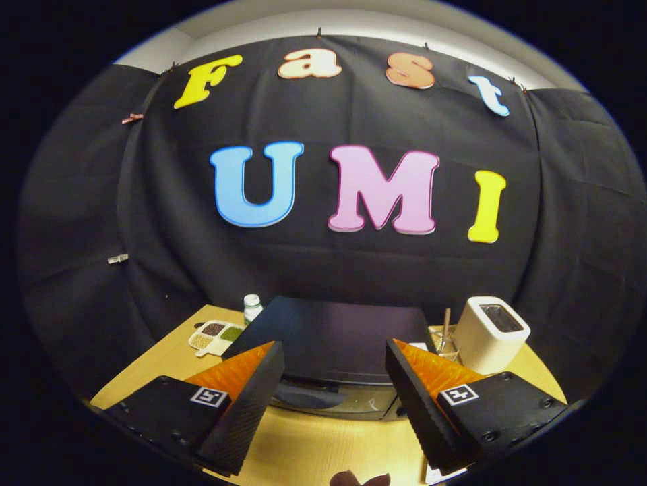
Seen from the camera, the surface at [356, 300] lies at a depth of 29.9 inches.
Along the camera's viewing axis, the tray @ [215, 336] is 20.1 inches out.
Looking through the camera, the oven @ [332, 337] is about 12.3 inches away.
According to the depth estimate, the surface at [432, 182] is 25.8 inches from the camera.
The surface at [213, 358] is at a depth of 17.1 inches.
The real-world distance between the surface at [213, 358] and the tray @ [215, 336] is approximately 3.4 inches.
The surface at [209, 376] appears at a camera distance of 3.2 inches.
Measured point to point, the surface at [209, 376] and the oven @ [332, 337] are 10.2 inches apart.
